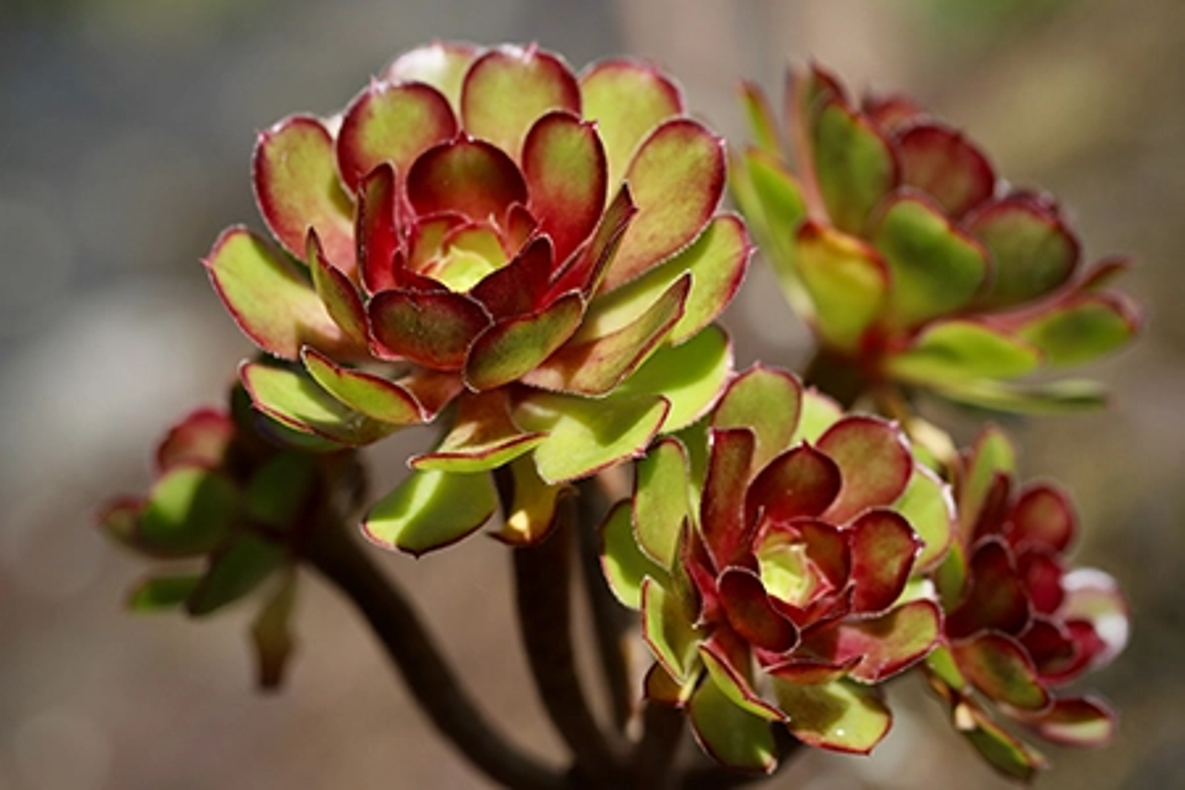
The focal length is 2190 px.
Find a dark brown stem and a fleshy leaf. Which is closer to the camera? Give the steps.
Dark brown stem: at (604, 609), depth ≈ 38.4 cm
Fleshy leaf: at (670, 196), depth ≈ 33.0 cm
Depths: 33.0 < 38.4
Closer: fleshy leaf
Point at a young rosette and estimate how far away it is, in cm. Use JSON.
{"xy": [491, 272], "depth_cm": 33.4}
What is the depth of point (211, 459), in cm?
39.3
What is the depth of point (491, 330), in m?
0.31
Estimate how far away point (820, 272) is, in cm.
40.6
